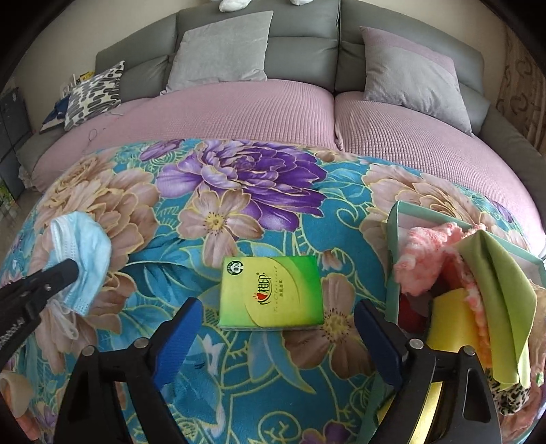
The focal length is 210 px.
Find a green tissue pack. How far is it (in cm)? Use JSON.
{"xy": [264, 293], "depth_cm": 12.2}
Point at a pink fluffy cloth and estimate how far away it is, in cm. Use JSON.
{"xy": [429, 250], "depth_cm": 11.0}
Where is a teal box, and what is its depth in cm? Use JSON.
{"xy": [404, 216], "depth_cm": 16.4}
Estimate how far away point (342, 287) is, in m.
0.147
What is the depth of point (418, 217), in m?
0.159
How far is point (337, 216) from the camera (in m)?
0.186
